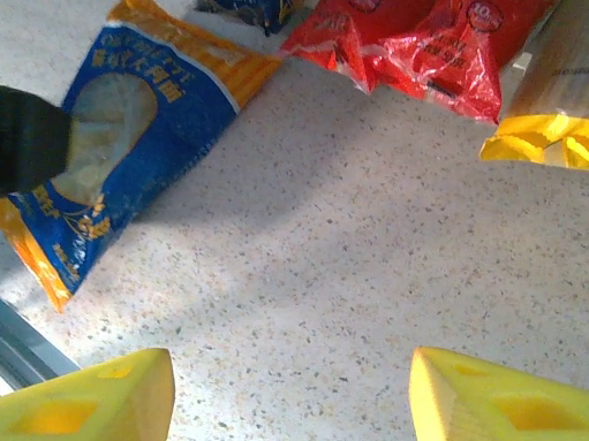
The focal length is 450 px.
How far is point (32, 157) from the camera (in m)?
0.260
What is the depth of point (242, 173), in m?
0.373
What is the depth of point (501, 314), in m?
0.282
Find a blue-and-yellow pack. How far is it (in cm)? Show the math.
Position in the image: (158, 89)
Edges: (17, 251), (201, 28)
Apparent size = sqrt((201 - 17)**2 + (251 - 28)**2) = 289 px
Actual size ~ 24.1 cm
Distance from the camera = focal length * actual size / apparent size = 450 * 24.1 / 289 = 37.5 cm
